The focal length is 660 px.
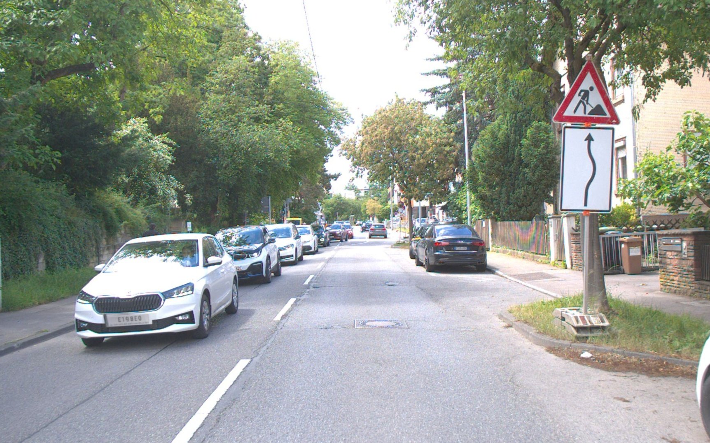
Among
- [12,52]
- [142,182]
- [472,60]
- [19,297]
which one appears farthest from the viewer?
[142,182]

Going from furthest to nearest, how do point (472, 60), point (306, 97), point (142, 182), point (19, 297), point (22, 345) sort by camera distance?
point (306, 97)
point (142, 182)
point (19, 297)
point (472, 60)
point (22, 345)

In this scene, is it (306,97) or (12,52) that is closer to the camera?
(12,52)

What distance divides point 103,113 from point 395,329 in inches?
651

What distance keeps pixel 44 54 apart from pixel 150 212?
52.8 ft

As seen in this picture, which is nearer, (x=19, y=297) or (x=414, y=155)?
(x=19, y=297)

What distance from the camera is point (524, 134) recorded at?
1132 inches

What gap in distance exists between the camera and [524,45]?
8.37 m

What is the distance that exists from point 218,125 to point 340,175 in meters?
31.4

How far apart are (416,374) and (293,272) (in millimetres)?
15777

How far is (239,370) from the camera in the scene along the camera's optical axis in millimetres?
7201

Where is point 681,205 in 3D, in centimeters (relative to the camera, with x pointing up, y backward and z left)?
(50, -2100, -1042)

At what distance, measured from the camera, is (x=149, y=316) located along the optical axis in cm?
883

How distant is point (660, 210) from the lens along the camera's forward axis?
2104cm

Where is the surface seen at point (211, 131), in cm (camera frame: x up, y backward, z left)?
(537, -4166, 892)

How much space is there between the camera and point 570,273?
1804 cm

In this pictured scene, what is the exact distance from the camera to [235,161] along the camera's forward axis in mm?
42709

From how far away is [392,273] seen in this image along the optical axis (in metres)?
20.7

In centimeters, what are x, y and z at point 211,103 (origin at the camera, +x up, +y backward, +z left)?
(780, -4609, 991)

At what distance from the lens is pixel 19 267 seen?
1772cm

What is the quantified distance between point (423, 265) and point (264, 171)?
29.2m

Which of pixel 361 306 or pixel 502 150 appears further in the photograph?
pixel 502 150

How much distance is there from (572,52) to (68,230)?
1719cm
